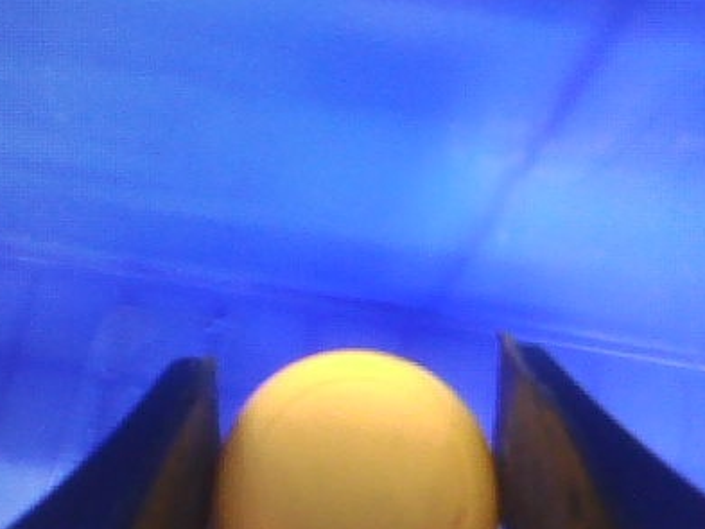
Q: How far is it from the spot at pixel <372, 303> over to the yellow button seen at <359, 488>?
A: about 80 mm
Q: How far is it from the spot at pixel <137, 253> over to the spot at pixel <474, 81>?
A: about 100 mm
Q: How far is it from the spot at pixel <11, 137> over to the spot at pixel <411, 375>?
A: about 66 mm
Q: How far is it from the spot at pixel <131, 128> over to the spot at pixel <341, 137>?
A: about 29 mm
